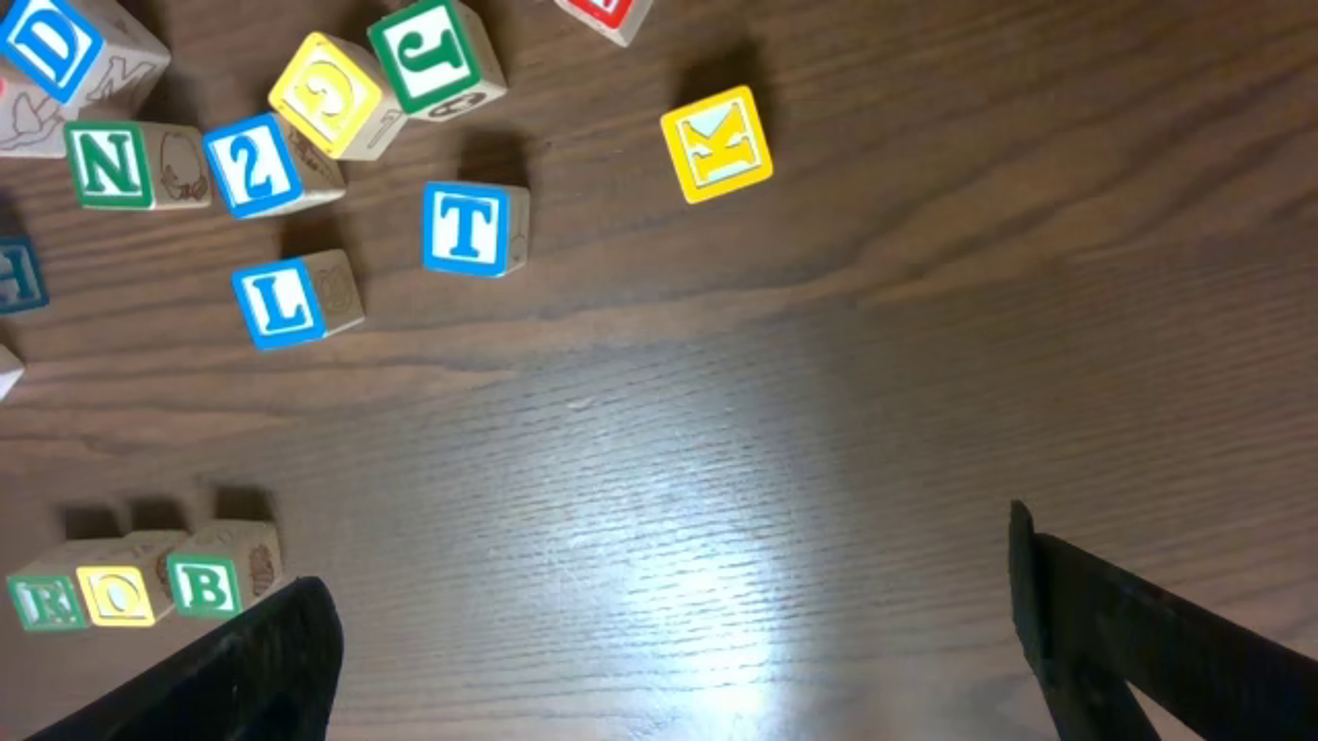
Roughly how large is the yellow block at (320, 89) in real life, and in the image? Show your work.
Physical span ≈ 3.1 cm
Opposite edges: (290, 63), (362, 125)
Span in pixels = √((362 − 290)² + (125 − 63)²) = 95 px
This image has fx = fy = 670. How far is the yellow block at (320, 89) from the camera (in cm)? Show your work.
Depth = focal length × physical span ÷ span in pixels = 670 × 3.1 ÷ 95 = 21.9 cm
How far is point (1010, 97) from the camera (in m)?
0.237
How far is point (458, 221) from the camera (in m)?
0.232
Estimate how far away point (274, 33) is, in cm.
24.9
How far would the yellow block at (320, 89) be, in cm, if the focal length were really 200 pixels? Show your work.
Depth = focal length × physical span ÷ span in pixels = 200 × 3.1 ÷ 95 = 6.5 cm
